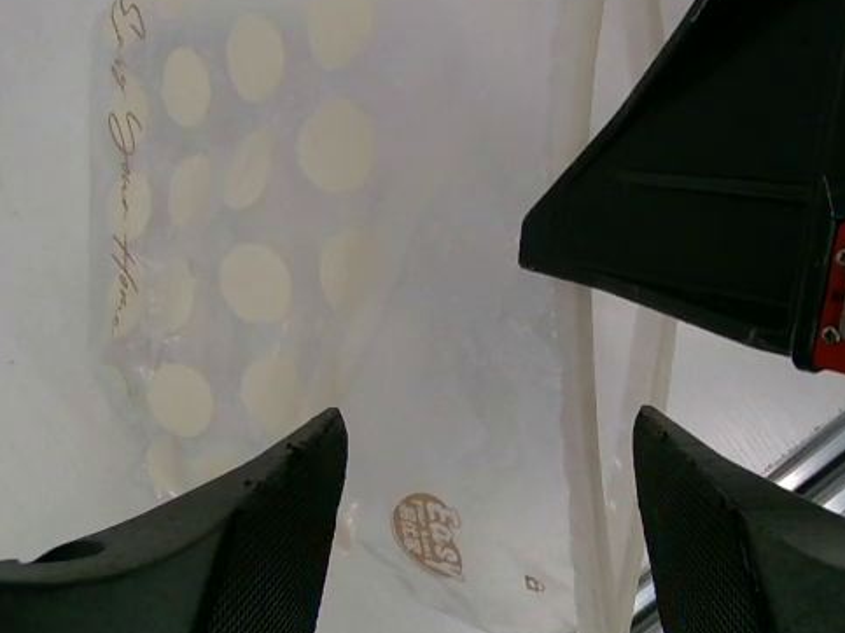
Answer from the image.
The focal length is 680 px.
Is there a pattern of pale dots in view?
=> Yes, on the left side.
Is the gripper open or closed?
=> The gripper is open, with a gap between its dark fingers.
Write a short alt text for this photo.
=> Translucent printed plastic bag below a robot gripper
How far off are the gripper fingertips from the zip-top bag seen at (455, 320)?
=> roughly 185 millimeters
